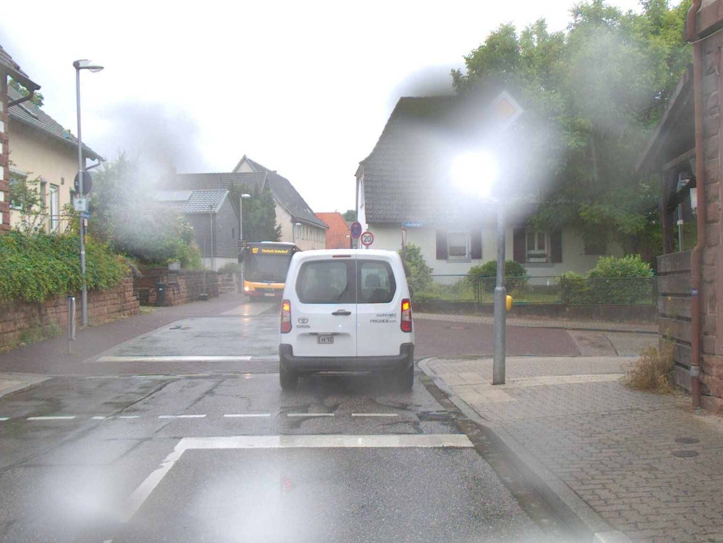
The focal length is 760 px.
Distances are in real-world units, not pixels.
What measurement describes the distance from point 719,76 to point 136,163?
1514 inches

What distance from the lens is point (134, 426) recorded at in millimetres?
7812

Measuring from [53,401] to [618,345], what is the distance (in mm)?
12687

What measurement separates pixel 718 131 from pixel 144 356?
10367 mm

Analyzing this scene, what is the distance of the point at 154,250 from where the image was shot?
35899 millimetres

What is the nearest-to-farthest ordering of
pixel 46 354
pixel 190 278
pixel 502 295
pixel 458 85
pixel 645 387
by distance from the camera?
1. pixel 645 387
2. pixel 458 85
3. pixel 46 354
4. pixel 502 295
5. pixel 190 278

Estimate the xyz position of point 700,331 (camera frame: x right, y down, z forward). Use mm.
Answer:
(3253, 549, 7284)

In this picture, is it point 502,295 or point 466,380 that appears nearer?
point 466,380

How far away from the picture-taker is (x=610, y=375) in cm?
1036

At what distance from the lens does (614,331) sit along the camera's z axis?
20223 mm

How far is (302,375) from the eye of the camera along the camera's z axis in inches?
397

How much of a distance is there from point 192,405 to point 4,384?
3.63 metres

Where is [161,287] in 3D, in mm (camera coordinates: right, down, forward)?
(-7984, 623, 30409)

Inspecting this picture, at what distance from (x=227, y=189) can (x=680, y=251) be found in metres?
58.2

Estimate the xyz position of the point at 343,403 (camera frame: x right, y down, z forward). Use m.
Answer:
(-0.21, 1.51, 9.13)

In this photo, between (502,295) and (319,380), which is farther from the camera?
(502,295)

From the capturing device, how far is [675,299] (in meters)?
9.05

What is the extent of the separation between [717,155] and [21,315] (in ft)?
43.6

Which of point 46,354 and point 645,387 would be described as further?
point 46,354

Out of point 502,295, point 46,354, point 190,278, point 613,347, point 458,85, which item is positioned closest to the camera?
point 458,85

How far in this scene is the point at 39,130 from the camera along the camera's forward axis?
2778cm

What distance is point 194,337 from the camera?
1700cm

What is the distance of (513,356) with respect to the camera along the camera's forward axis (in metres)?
14.5
